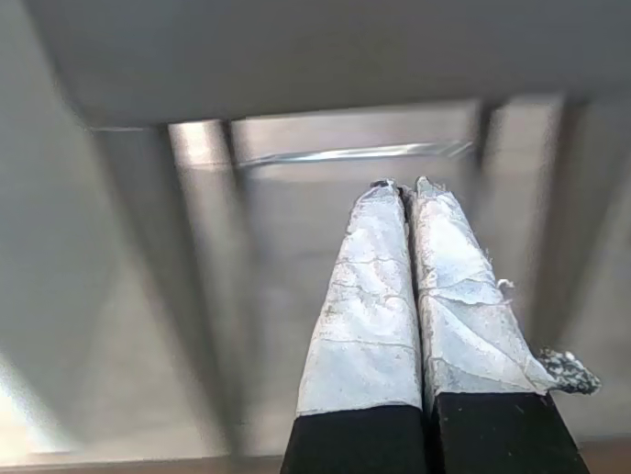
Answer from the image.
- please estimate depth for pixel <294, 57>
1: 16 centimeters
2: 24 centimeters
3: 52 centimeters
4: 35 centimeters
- 4: 35 centimeters
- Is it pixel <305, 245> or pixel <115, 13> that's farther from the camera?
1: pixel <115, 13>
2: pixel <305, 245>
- 2: pixel <305, 245>
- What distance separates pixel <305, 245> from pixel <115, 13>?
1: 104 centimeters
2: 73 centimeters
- 2: 73 centimeters
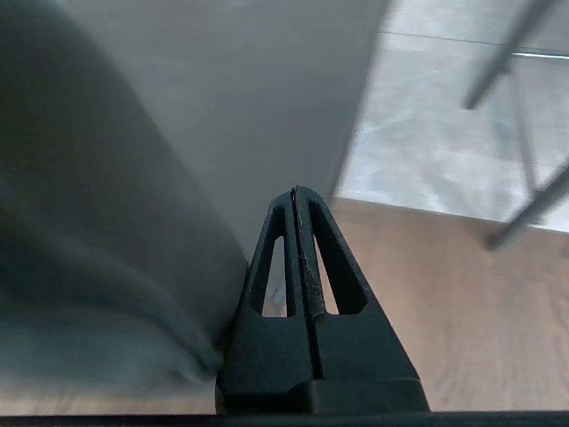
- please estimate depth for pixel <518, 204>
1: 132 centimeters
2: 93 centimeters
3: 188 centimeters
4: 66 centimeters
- 2: 93 centimeters
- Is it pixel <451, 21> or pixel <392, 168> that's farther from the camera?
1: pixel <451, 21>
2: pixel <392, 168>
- 1: pixel <451, 21>
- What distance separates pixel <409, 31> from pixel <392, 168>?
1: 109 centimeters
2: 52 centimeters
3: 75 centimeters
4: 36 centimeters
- 2: 52 centimeters
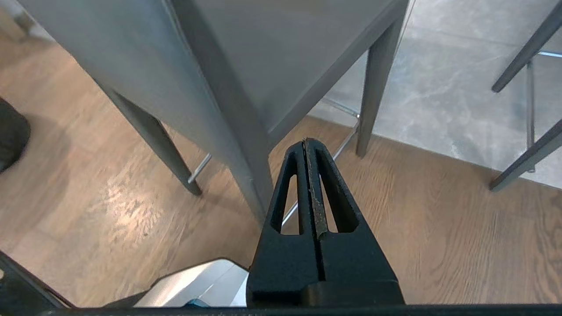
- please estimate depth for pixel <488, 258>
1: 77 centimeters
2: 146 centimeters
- 1: 77 centimeters
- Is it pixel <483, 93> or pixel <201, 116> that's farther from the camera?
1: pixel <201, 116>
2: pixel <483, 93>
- 2: pixel <483, 93>
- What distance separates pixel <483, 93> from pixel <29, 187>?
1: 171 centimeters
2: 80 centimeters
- 1: 171 centimeters
